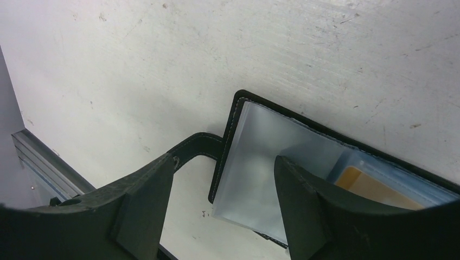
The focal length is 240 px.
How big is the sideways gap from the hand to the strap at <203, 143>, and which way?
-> 1.5 centimetres to the left
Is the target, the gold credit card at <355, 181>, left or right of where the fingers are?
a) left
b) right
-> b
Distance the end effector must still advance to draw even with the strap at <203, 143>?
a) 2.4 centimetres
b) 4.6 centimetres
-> a
